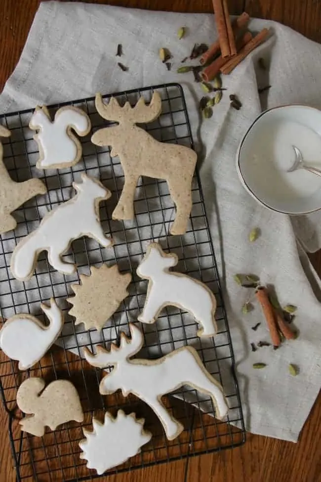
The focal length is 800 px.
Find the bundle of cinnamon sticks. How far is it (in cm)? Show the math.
Location: (229, 42)
Endpoints: (208, 81), (244, 12)
Apparent size = sqrt((244 - 208)**2 + (81 - 12)**2) = 78 px
True size ~ 8.2 cm
Distance = focal length * true size / apparent size = 800 * 8.2 / 78 = 84.1 cm
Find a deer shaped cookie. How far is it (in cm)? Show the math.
Location: (155, 376)
Endpoints: (84, 351), (226, 401)
Apparent size = sqrt((226 - 84)**2 + (401 - 351)**2) = 151 px
True size ~ 16.0 cm
Distance = focal length * true size / apparent size = 800 * 16.0 / 151 = 84.8 cm
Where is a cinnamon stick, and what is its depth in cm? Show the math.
Location: (268, 314)
Endpoints: (260, 286), (278, 346)
Apparent size = sqrt((278 - 260)**2 + (346 - 286)**2) = 63 px
True size ~ 6.7 cm
Distance = focal length * true size / apparent size = 800 * 6.7 / 63 = 85.1 cm
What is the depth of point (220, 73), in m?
0.855
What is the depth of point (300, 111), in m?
0.812
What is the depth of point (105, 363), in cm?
84.4
